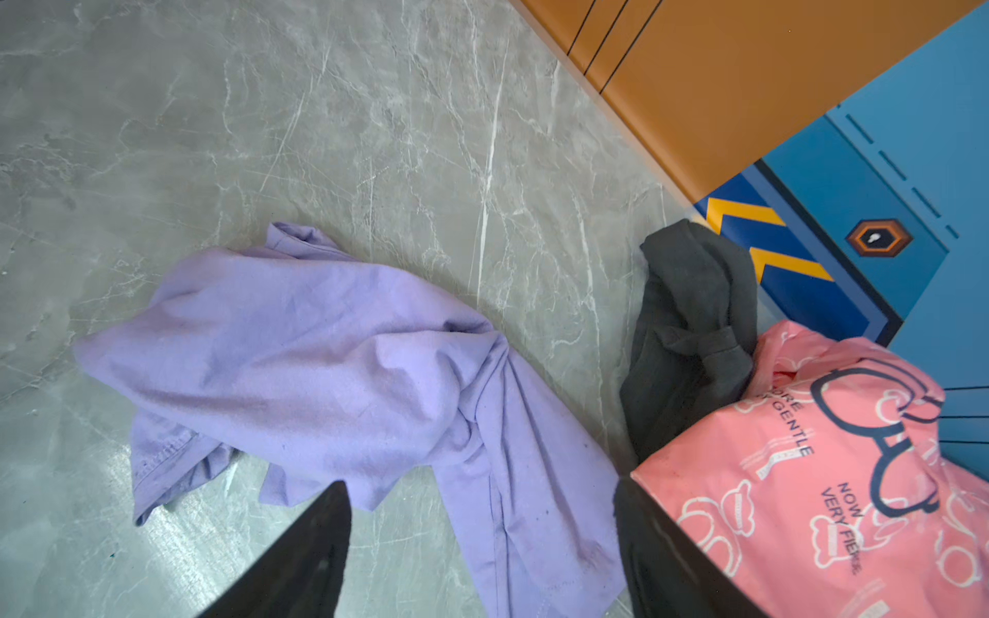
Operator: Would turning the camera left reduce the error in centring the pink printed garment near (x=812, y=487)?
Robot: no
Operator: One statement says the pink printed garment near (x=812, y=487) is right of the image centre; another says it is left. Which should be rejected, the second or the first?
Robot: the second
